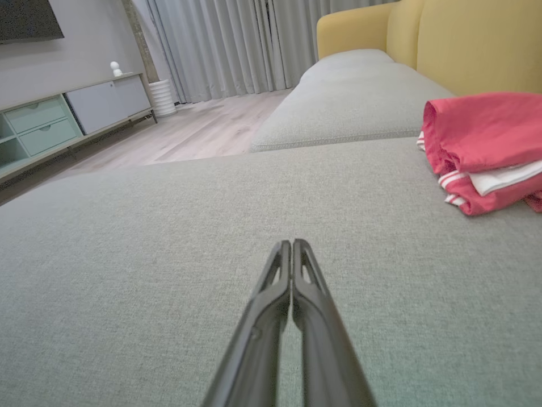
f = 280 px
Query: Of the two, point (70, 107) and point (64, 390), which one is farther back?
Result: The farther one is point (70, 107).
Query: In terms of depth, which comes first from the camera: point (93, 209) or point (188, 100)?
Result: point (93, 209)
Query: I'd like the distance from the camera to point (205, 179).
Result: Approximately 39.4 centimeters.
